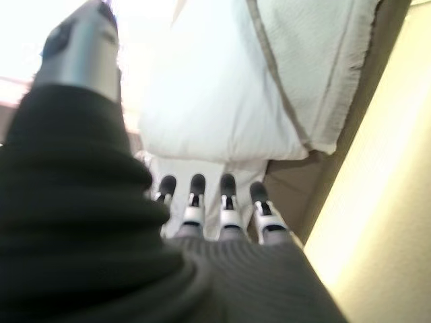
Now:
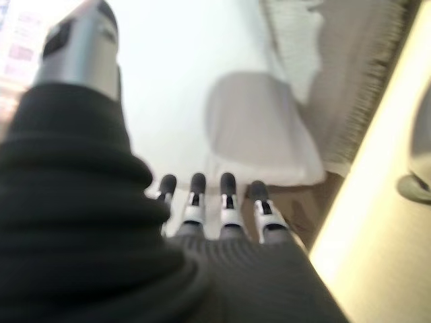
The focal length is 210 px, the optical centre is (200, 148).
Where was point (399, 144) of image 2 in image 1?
[401, 129]
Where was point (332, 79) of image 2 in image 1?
[316, 84]
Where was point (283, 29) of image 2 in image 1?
[278, 52]
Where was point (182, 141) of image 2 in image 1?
[210, 134]
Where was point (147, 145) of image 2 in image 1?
[191, 137]
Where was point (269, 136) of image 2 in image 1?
[263, 128]
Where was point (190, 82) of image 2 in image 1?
[215, 95]
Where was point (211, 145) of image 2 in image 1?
[227, 135]
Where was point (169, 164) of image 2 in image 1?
[203, 149]
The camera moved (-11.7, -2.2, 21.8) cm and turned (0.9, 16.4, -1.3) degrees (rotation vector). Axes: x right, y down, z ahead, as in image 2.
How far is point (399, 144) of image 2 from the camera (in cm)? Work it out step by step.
Match in image 1: (401, 129)
Lens distortion: too large to triangulate
Estimated depth ≈ 53.8 cm
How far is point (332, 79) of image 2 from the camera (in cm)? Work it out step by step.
Match in image 1: (316, 84)
Lens distortion: small
Without the rotation = (316, 84) rotated by (-0.9, -16.4, 1.3) degrees = (247, 96)
Parallax in x = 247 − 332 = -85 px
Pixels from centre = 247 − 200 = 47 px
Depth = (focal length × move right − pixels from centre × move ahead) / parallax = (210 × (-11.7) − 47 × 21.8) / (-85) = (-2457 − 1024.6) / (-85) = -3481.6 / (-85) = 41.0 cm
